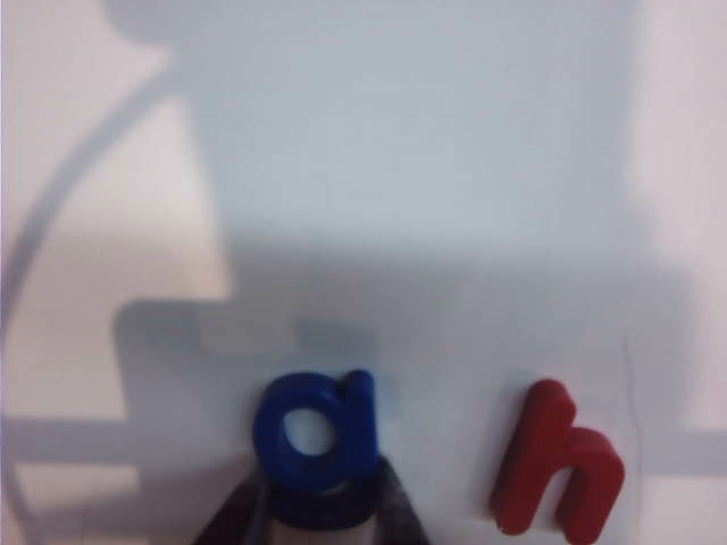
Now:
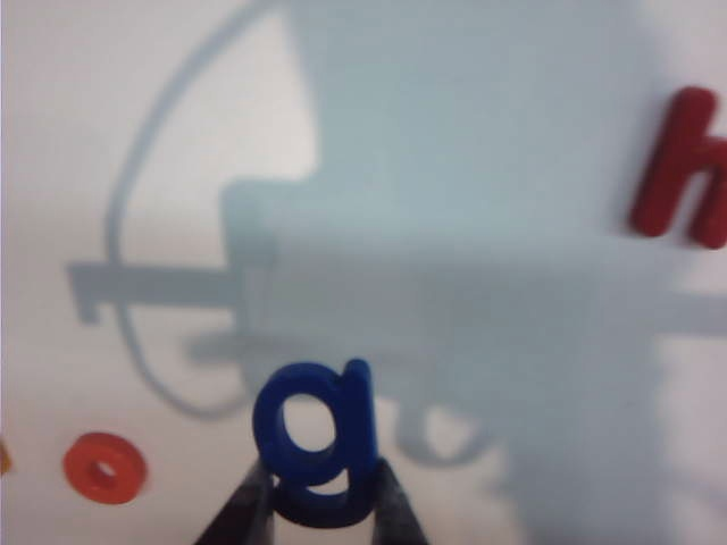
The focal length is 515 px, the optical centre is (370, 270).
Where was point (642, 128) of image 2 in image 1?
[492, 414]
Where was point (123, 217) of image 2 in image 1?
out of view
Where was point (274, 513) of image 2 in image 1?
on the gripper
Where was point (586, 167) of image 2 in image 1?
[435, 449]
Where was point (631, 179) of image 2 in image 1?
[486, 462]
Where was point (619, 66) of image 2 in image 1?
[460, 353]
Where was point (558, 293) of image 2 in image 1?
out of view
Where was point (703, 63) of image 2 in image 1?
[554, 352]
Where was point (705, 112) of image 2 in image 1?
[557, 411]
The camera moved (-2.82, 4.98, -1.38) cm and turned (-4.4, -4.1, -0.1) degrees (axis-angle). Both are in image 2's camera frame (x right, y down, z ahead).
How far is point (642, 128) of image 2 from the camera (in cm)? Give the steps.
Match in image 1: (492, 414)
Lens distortion: small
Corrected for the turn = (492, 414) rotated by (4.4, 4.1, 0.1) degrees = (529, 375)
Shift in y = 375 - 128 = 247 px
Pixels from centre = 375 - 270 = 105 px
Depth = (focal length * move down - pixels from centre * move ahead) / shift = (515 * 4.98 - 105 * (-1.38)) / 247 = (2564.7 - (-144.9)) / 247 = 2709.6 / 247 = 11.0 cm
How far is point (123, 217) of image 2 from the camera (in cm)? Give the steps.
Match in image 1: out of view, so can't triangulate
Depth by eye ~ 12.9 cm
